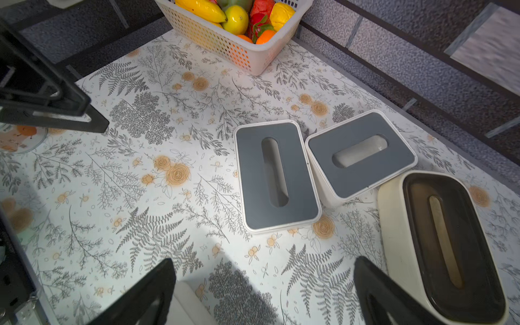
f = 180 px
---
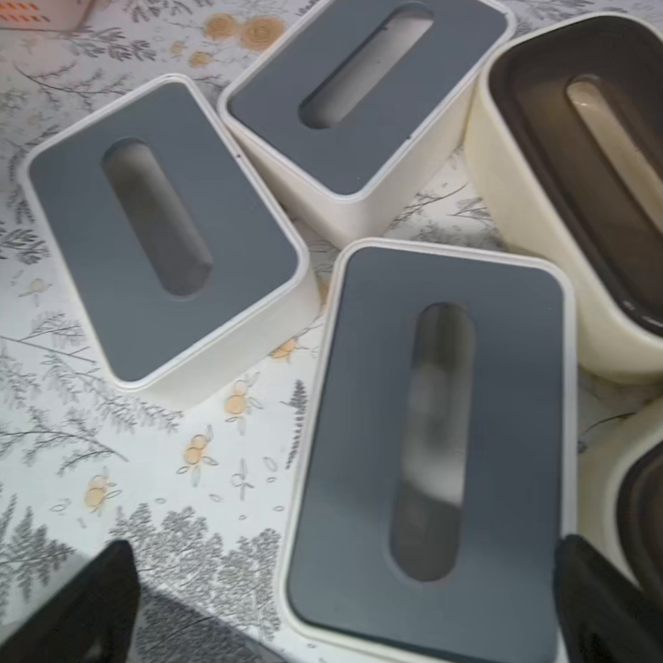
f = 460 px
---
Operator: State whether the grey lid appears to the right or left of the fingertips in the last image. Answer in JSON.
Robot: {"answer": "left"}
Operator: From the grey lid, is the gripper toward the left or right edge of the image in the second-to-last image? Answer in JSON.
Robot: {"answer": "left"}
